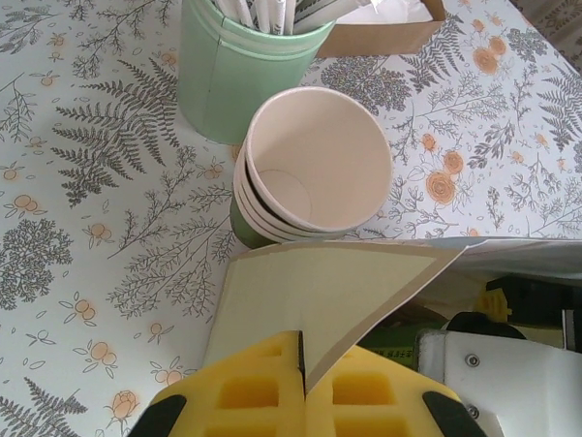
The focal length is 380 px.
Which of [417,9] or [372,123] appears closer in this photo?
[372,123]

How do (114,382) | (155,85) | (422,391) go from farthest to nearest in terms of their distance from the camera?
1. (155,85)
2. (114,382)
3. (422,391)

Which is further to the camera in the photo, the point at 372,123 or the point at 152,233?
the point at 152,233

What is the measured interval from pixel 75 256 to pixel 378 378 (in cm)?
30.1

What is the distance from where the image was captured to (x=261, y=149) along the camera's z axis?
26.5 cm

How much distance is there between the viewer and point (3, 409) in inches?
10.56

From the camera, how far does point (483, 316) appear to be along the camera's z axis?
224mm

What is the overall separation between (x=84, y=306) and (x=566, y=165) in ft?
1.953

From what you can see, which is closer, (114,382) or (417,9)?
(114,382)

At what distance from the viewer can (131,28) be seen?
365 millimetres

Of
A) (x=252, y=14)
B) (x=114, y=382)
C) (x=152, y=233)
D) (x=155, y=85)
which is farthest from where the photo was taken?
(x=155, y=85)

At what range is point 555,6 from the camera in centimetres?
58.2

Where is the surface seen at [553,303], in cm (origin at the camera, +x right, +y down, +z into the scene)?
(13.8, 4.5, 19.4)

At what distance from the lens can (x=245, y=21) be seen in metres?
0.215

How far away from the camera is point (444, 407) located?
5.9cm

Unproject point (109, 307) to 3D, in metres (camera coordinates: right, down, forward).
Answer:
(-0.145, 0.071, 0.303)

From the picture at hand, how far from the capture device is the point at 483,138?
471 millimetres

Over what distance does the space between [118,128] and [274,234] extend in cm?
20.1

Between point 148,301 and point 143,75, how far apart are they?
21.1cm

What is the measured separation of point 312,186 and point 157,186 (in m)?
0.140

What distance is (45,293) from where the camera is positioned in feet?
0.958

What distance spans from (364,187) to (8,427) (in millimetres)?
297

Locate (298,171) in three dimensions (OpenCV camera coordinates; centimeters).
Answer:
(0.6, -3.8, 30.5)
